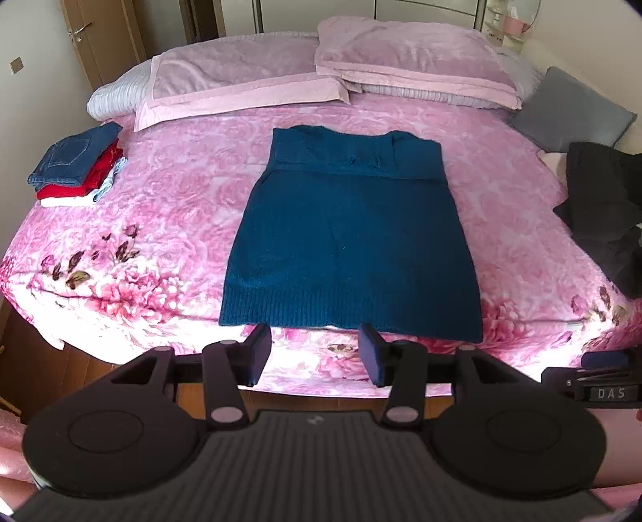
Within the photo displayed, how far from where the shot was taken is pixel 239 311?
0.476 m

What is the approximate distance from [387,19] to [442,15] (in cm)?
43.7

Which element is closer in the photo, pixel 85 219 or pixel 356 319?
pixel 356 319

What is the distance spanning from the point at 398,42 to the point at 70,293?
3.983 feet

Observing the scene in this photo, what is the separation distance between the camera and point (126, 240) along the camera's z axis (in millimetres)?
577

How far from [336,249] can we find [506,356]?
425mm

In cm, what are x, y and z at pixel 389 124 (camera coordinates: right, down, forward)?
(22.3, -40.6, 83.4)

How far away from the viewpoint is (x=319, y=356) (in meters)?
0.517

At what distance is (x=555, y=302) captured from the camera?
46.6cm

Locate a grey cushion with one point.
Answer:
[569, 108]

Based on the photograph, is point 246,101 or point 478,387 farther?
point 246,101

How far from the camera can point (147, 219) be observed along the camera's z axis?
0.616m

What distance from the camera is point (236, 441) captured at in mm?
52

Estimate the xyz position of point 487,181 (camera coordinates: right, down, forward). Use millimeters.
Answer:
(451, -203, 685)

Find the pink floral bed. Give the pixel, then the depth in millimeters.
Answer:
[160, 224], 606 millimeters

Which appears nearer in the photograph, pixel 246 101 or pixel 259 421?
pixel 259 421

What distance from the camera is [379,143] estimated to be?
72.0 cm

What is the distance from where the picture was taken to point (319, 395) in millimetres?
695

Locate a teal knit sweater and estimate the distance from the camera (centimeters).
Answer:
(349, 233), 56.2 centimeters

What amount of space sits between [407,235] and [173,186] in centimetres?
56.4
